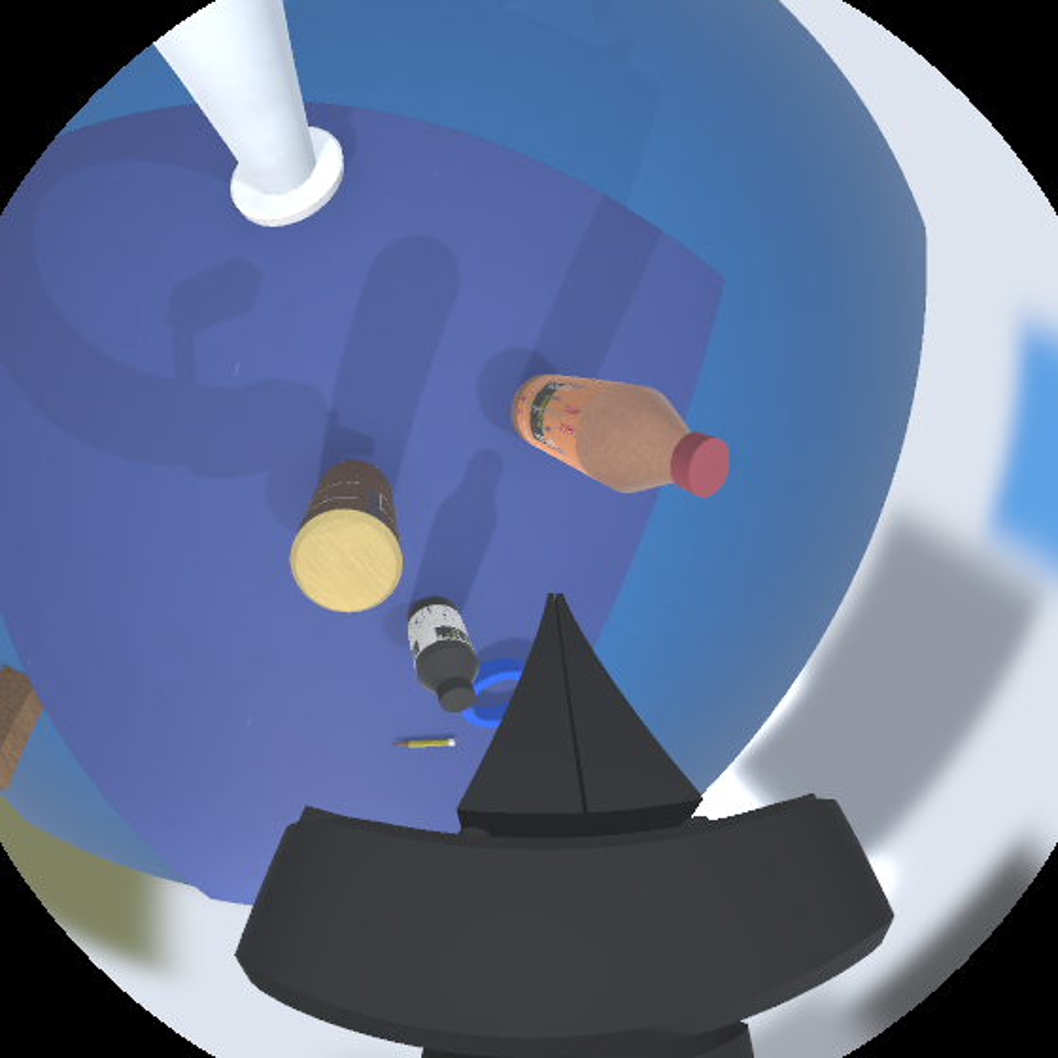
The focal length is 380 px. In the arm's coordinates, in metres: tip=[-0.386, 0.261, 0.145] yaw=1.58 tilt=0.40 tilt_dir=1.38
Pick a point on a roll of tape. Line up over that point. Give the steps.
Roll of tape: pixel (490, 675)
Spot straight below the gripper: (448, 464)
Gap right in the picture ≈ 0.025 m
Gap up in the picture ≈ -0.234 m
Picture right, in the arm's axes = (cos(yaw), sin(yaw)) = (cos(1.58), sin(1.58)) = (-0.009, 1.000)
Picture up, in the arm's axes = (-sin(yaw), cos(yaw)) = (-1.000, -0.009)
Move = gap right × picture right + gap up × picture up = 0.025 × (-0.009, 1.000) + (-0.234) × (-1.000, -0.009) = (0.234, 0.027) m
Goal = tip + move = (-0.386, 0.261) + (0.234, 0.027) = (-0.152, 0.288) m
Distance to move = √(0.234² + 0.027²) = 0.236 m
Lined up already (within 0.02 m)? 0.236 ≥ 0.02, so no
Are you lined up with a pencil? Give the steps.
Pencil: pixel (427, 743)
Spot straight below the gripper: (448, 464)
Gap right in the picture ≈ -0.063 m
Gap up in the picture ≈ -0.359 m
Picture right, in the arm's axes = (cos(yaw), sin(yaw)) = (cos(1.58), sin(1.58)) = (-0.009, 1.000)
Picture up, in the arm's axes = (-sin(yaw), cos(yaw)) = (-1.000, -0.009)
Move = gap right × picture right + gap up × picture up = -0.063 × (-0.009, 1.000) + (-0.359) × (-1.000, -0.009) = (0.360, -0.060) m
Goal = tip + move = (-0.386, 0.261) + (0.360, -0.060) = (-0.026, 0.201) m
Distance to move = √(0.360² + (-0.060)²) = 0.365 m
Lined up (within 0.02 m)? 0.365 ≥ 0.02, so no
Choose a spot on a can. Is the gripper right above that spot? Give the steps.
Can: pixel (348, 541)
Spot straight below the gripper: (448, 464)
Gap right in the picture ≈ -0.078 m
Gap up in the picture ≈ -0.002 m
Picture right, in the arm's axes = (cos(yaw), sin(yaw)) = (cos(1.58), sin(1.58)) = (-0.009, 1.000)
Picture up, in the arm's axes = (-sin(yaw), cos(yaw)) = (-1.000, -0.009)
Move = gap right × picture right + gap up × picture up = -0.078 × (-0.009, 1.000) + (-0.002) × (-1.000, -0.009) = (0.003, -0.078) m
Goal = tip + move = (-0.386, 0.261) + (0.003, -0.078) = (-0.383, 0.183) m
Distance to move = √(0.003² + (-0.078)²) = 0.078 m
Lined up (within 0.02 m)? 0.078 ≥ 0.02, so no
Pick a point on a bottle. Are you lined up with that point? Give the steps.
Bottle: pixel (618, 435)
Spot straight below the gripper: (448, 464)
Gap right in the picture ≈ 0.064 m
Gap up in the picture ≈ 0.049 m
Picture right, in the arm's axes = (cos(yaw), sin(yaw)) = (cos(1.58), sin(1.58)) = (-0.009, 1.000)
Picture up, in the arm's axes = (-sin(yaw), cos(yaw)) = (-1.000, -0.009)
Move = gap right × picture right + gap up × picture up = 0.064 × (-0.009, 1.000) + 0.049 × (-1.000, -0.009) = (-0.050, 0.064) m
Goal = tip + move = (-0.386, 0.261) + (-0.050, 0.064) = (-0.436, 0.325) m
Distance to move = √((-0.050)² + 0.064²) = 0.081 m
Lined up (within 0.02 m)? 0.081 ≥ 0.02, so no
